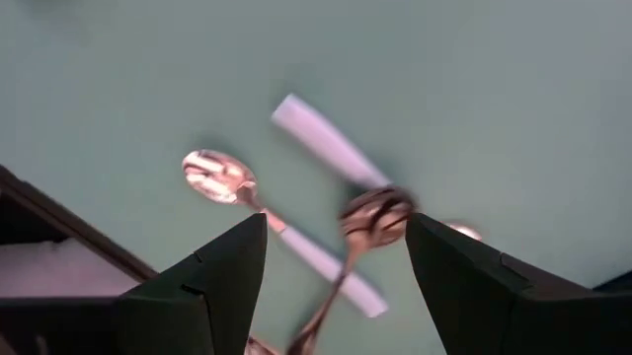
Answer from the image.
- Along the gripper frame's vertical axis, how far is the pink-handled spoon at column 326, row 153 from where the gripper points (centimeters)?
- 0.8 cm up.
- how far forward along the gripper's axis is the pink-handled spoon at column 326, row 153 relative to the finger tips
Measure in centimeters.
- 7.1 cm.
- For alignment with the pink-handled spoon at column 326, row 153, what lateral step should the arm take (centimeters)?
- 0.5 cm left.
